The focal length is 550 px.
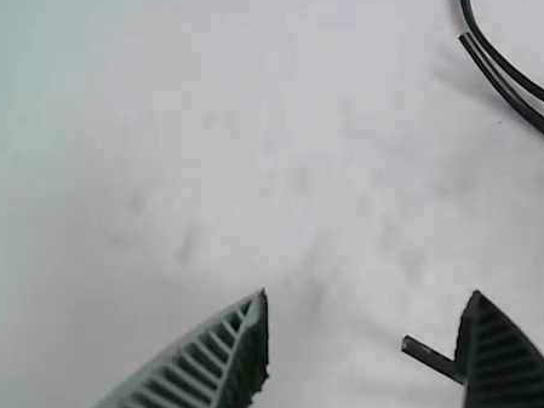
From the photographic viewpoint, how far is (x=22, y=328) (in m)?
0.206

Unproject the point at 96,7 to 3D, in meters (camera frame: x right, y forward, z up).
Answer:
(-0.088, 0.281, 0.098)

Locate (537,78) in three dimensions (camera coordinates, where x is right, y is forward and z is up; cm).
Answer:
(10.4, 21.1, 4.9)

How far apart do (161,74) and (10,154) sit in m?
0.074

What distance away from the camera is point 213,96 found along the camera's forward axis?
0.785 feet

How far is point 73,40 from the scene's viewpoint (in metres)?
0.273

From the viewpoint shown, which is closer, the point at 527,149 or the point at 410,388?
the point at 410,388

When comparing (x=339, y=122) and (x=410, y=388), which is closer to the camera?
(x=410, y=388)

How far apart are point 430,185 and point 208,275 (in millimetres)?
88

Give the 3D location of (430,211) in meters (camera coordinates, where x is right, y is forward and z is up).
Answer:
(0.057, 0.194, -0.003)

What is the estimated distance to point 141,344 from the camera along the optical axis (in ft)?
0.635

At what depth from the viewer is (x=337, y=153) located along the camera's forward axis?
213mm

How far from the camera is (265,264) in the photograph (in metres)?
0.198

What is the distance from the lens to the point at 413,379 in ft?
0.557

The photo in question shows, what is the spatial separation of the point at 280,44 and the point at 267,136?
4.9 centimetres

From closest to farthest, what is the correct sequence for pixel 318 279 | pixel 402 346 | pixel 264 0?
pixel 402 346
pixel 318 279
pixel 264 0

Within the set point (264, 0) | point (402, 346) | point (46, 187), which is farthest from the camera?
point (264, 0)

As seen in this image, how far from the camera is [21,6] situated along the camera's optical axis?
0.293m

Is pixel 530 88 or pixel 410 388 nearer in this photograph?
pixel 410 388

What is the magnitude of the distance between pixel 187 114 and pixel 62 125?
0.188 ft

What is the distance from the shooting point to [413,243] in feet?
0.624

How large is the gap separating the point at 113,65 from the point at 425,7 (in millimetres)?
144

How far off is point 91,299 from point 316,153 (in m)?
0.101
